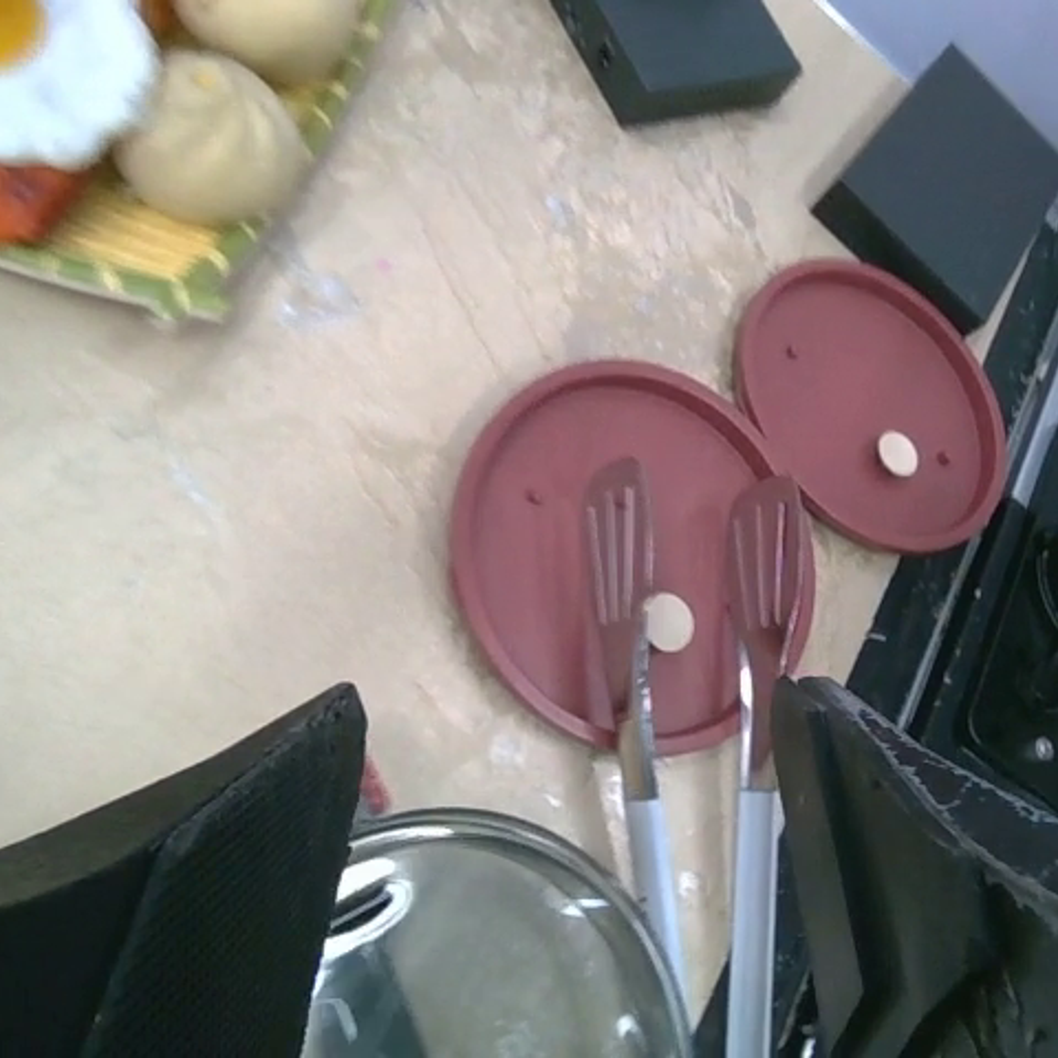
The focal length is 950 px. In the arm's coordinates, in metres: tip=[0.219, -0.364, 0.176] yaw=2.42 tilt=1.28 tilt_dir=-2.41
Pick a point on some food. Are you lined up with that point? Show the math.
Food: at (210, 159)
Going straight down, the gripper lands at: (418, 800)
Offset right in the image: about -0.085 m
Offset up in the image: about 0.184 m
Image right, in the arm's axes = (cos(yaw), sin(yaw)) = (cos(2.42), sin(2.42)) = (-0.751, 0.661)
Image up, in the arm's axes = (-sin(yaw), cos(yaw)) = (-0.661, -0.751)
Move = offset right * image right + offset up * image up = -0.085 * (-0.751, 0.661) + 0.184 * (-0.661, -0.751) = (-0.058, -0.194) m
Goal = tip + move = (0.219, -0.364) + (-0.058, -0.194) = (0.161, -0.558) m
Length of the move = sqrt((-0.058)^2 + (-0.194)^2) = 0.202 m
Lined up (within 0.02 m)? 0.202 >= 0.02, so no
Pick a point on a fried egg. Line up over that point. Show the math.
Fried egg: at (7, 82)
Going straight down, the gripper lands at: (418, 800)
Offset right in the image: about -0.138 m
Offset up in the image: about 0.186 m
Image right, in the arm's axes = (cos(yaw), sin(yaw)) = (cos(2.42), sin(2.42)) = (-0.751, 0.661)
Image up, in the arm's axes = (-sin(yaw), cos(yaw)) = (-0.661, -0.751)
Move = offset right * image right + offset up * image up = -0.138 * (-0.751, 0.661) + 0.186 * (-0.661, -0.751) = (-0.019, -0.231) m
Goal = tip + move = (0.219, -0.364) + (-0.019, -0.231) = (0.200, -0.595) m
Length of the move = sqrt((-0.019)^2 + (-0.231)^2) = 0.232 m
Lined up before the move (within 0.02 m)? 0.232 >= 0.02, so no
